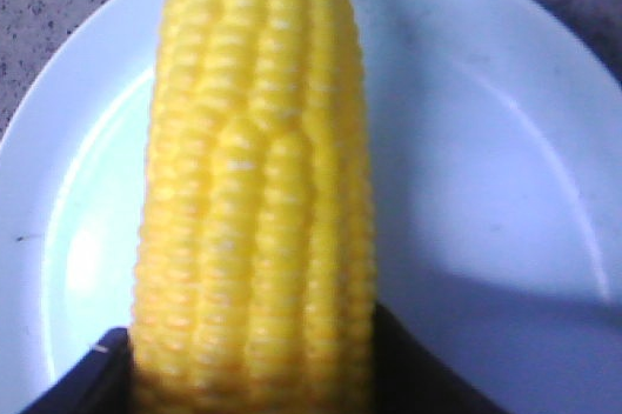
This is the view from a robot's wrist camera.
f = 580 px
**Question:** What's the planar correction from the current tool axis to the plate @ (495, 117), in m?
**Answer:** right: 0.050, up: 0.046

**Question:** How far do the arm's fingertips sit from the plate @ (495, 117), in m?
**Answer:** 0.072

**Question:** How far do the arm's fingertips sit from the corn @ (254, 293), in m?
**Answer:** 0.032

